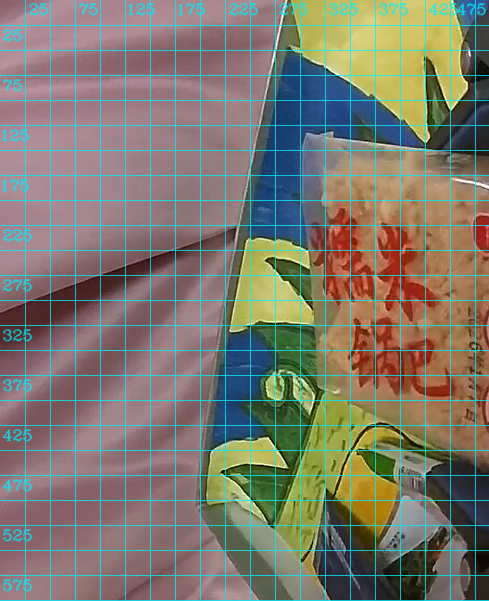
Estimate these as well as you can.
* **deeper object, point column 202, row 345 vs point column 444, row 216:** Point column 202, row 345.
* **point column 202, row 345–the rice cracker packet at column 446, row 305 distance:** 307mm.
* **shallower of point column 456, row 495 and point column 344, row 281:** Point column 456, row 495.
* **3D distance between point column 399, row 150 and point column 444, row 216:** 20mm.
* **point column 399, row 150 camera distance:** 129mm.
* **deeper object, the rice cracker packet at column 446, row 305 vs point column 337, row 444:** Point column 337, row 444.
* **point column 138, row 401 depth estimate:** 413mm.
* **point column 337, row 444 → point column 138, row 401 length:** 160mm.
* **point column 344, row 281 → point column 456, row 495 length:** 57mm.
